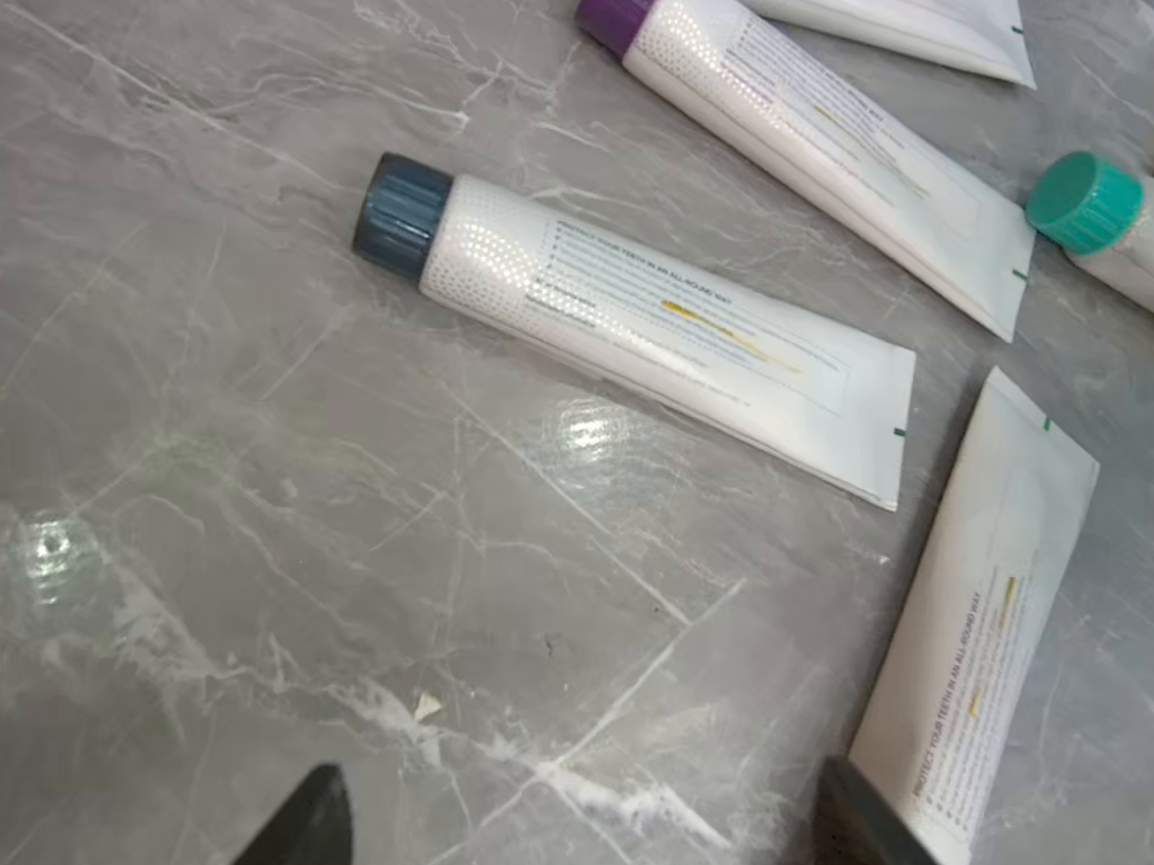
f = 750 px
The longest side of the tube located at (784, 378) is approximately 16.7 centimetres.
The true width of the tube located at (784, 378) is 3.5 centimetres.
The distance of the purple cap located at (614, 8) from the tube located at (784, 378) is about 11.0 centimetres.
